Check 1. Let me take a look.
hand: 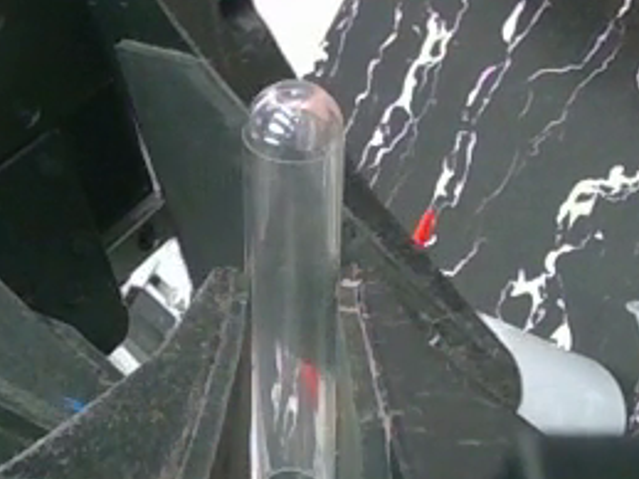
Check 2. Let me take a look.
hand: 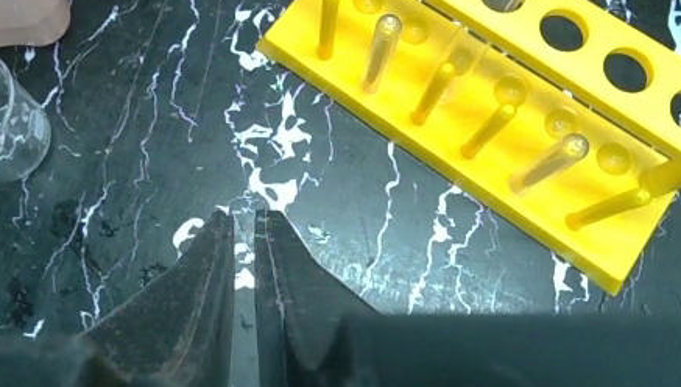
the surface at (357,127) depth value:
15.3 inches
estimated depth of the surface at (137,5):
15.6 inches
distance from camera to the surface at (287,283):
3.9 inches
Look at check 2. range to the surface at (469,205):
15.1 inches
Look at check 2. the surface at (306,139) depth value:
15.1 inches
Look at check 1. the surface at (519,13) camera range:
24.0 inches
